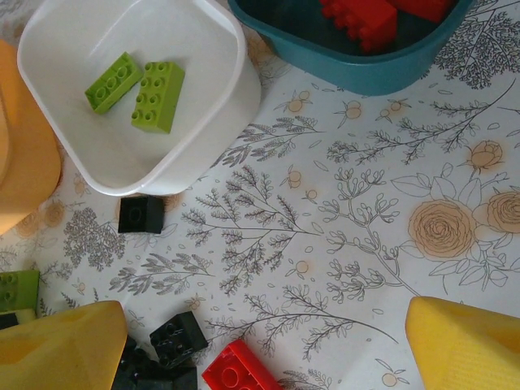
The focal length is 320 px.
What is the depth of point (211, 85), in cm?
29.3
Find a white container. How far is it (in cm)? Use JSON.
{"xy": [223, 97], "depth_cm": 20.9}
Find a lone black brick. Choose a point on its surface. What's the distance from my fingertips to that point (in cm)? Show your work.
Where the fingertips would meet: at (266, 315), depth ≈ 9.3 cm
Lone black brick: at (140, 214), depth ≈ 27.0 cm
Forward = object depth - fingertip depth = 27.0 - 9.3 = 17.7 cm
Right of the fingertips ≈ -10.5 cm
Down from the fingertips ≈ -1.8 cm
Total distance = √(forward² + right² + down²) = √(17.7² + (-10.5)² + (-1.8)²) = 20.7 cm
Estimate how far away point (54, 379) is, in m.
0.064
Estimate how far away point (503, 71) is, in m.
0.212
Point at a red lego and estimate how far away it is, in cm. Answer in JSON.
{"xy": [236, 374], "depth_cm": 21.9}
